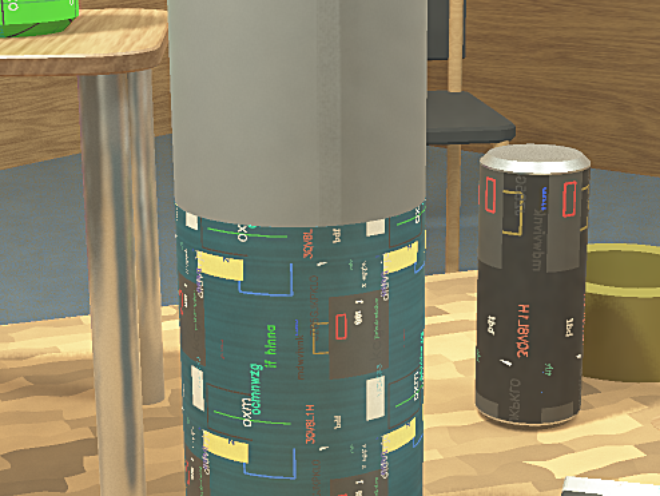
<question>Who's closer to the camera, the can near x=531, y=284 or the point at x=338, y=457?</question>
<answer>The point at x=338, y=457.</answer>
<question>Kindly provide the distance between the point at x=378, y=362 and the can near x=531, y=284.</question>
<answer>20.1 cm.</answer>
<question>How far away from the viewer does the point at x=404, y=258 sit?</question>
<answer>44.8 cm.</answer>
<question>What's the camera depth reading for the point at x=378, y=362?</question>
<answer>44.9 cm.</answer>
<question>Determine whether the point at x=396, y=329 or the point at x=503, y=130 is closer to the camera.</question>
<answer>The point at x=396, y=329.</answer>
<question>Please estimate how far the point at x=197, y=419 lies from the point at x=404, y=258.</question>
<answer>9.2 cm.</answer>
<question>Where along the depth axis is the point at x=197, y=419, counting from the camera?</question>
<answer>46.6 cm.</answer>
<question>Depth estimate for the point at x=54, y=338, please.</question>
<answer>79.2 cm.</answer>
